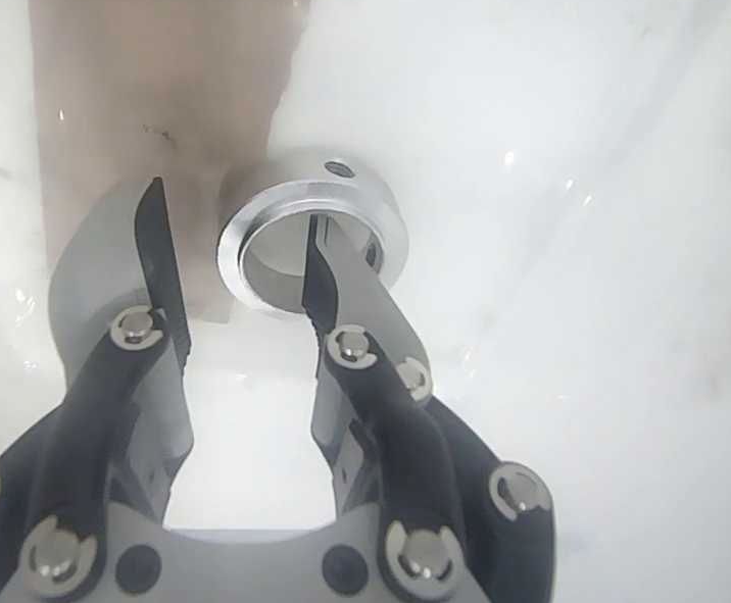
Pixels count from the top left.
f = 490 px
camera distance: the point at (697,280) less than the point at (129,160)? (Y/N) N
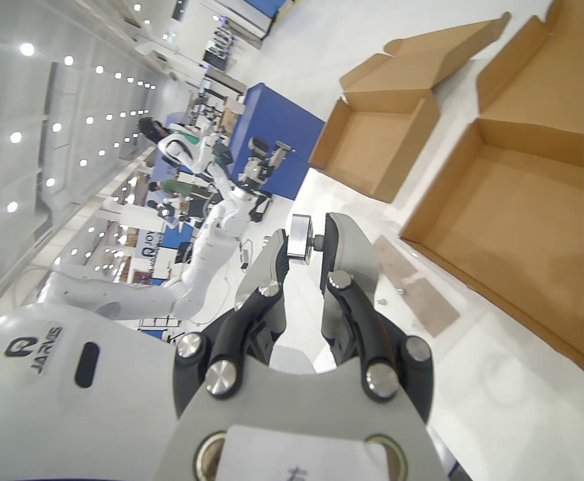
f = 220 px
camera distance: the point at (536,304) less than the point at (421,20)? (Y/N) Y
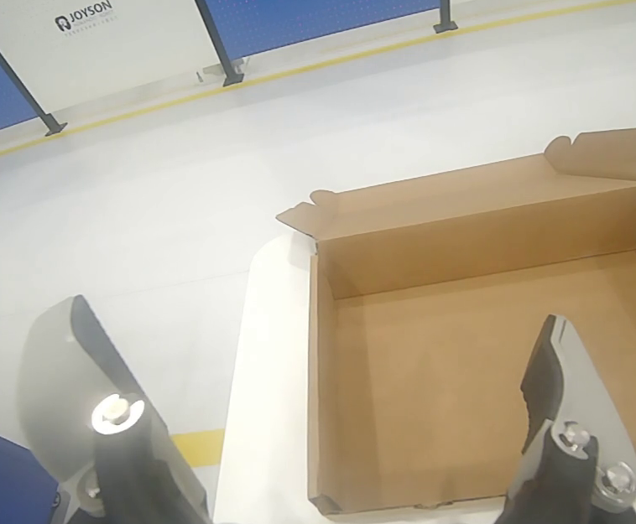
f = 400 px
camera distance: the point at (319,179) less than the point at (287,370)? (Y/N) N
